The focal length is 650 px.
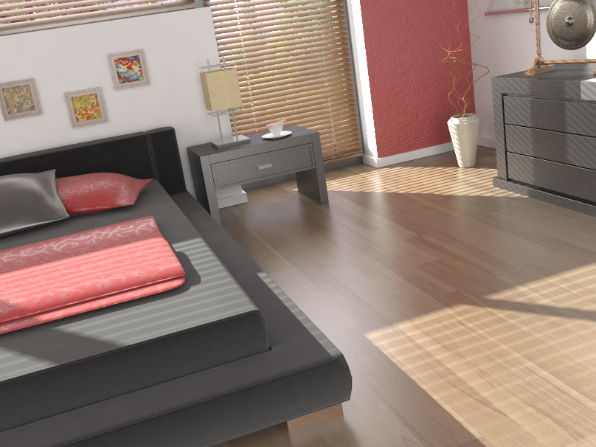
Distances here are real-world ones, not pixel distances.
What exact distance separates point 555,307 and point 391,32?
261 cm

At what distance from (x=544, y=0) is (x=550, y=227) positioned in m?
1.55

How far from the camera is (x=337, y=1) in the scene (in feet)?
14.2

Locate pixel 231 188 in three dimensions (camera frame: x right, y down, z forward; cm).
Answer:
(-42, -22, 408)

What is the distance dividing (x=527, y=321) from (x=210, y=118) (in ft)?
7.83

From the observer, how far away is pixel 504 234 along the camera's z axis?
2.94 metres

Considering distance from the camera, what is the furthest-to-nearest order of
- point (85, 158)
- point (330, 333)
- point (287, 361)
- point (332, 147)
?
point (332, 147)
point (85, 158)
point (330, 333)
point (287, 361)

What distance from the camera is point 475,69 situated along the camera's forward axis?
4.54m

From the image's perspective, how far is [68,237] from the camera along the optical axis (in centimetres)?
261

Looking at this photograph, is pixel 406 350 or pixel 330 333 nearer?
pixel 406 350

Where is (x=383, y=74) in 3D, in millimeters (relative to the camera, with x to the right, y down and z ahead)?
(575, -1001, 4358)

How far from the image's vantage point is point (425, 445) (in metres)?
1.64

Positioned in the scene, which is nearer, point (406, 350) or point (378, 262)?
point (406, 350)

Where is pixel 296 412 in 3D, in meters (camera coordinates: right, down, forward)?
(-0.01, 0.50, 1.73)

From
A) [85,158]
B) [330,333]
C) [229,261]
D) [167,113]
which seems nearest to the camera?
[330,333]

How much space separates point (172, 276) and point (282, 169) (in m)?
1.74

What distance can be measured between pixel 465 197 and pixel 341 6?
165cm

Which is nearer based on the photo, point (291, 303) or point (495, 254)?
point (291, 303)

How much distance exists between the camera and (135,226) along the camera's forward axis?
2.65 m

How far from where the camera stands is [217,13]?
408cm

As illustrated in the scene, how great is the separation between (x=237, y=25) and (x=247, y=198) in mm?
1119

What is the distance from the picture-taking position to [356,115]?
179 inches

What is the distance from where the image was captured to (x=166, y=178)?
12.3 feet
